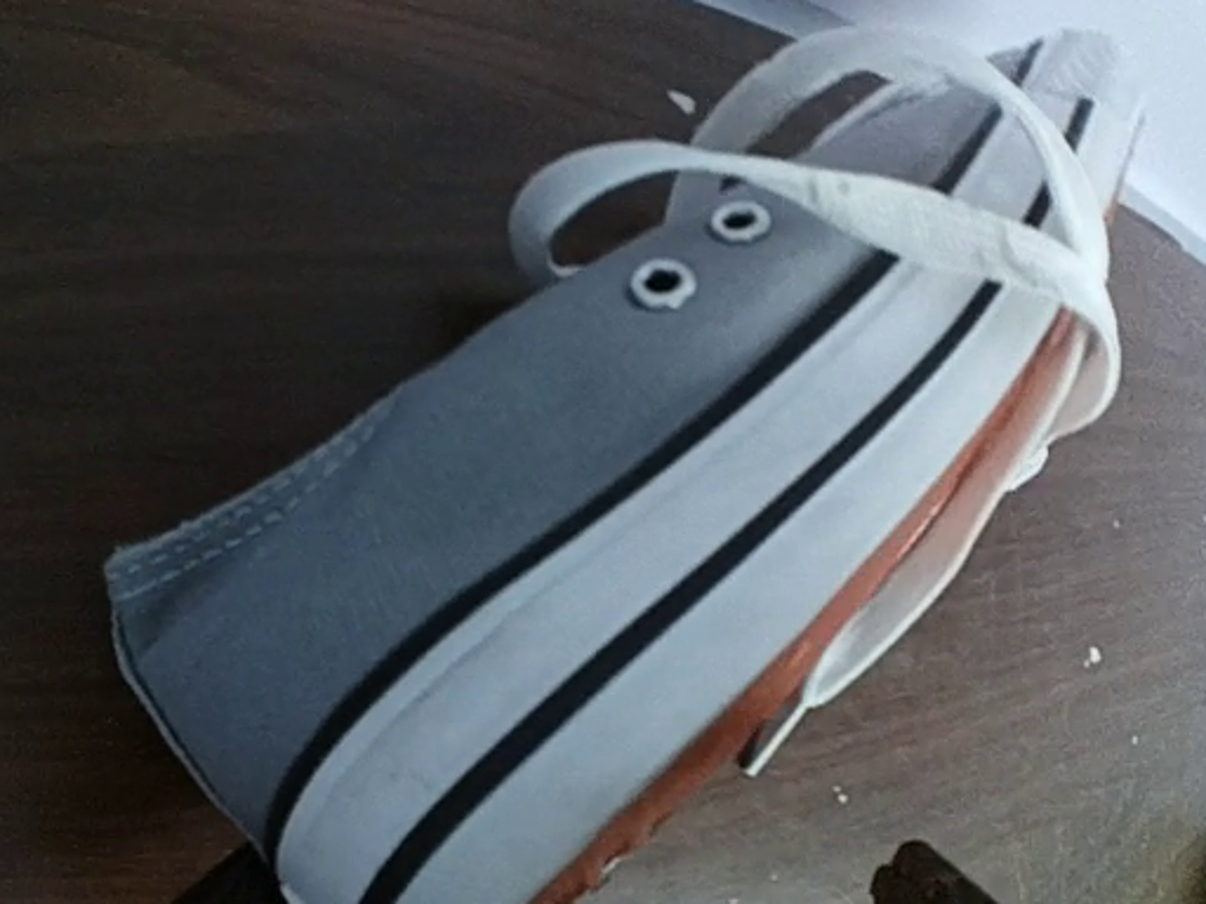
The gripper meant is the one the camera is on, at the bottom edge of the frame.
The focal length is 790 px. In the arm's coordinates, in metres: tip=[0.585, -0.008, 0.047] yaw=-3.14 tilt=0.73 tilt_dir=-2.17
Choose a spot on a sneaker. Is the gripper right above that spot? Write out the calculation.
Sneaker: at (585, 530)
Spot straight below the gripper: (493, 829)
Gap right in the image ≈ -0.013 m (measured in the arm's xy plane; from this camera angle, the point appears right of the landing spot)
Gap up in the image ≈ 0.045 m
Image right, in the arm's axes = (cos(yaw), sin(yaw)) = (cos(-3.14), sin(-3.14)) = (-1.000, -0.002)
Image up, in the arm's axes = (-sin(yaw), cos(yaw)) = (0.002, -1.000)
Move = gap right × image right + gap up × image up = -0.013 × (-1.000, -0.002) + 0.045 × (0.002, -1.000) = (0.013, -0.045) m
Goal = tip + move = (0.585, -0.008) + (0.013, -0.045) = (0.598, -0.053) m
Length of the move = √(0.013² + (-0.045)²) = 0.047 m
Lined up (within 0.02 m)? 0.047 ≥ 0.02, so no
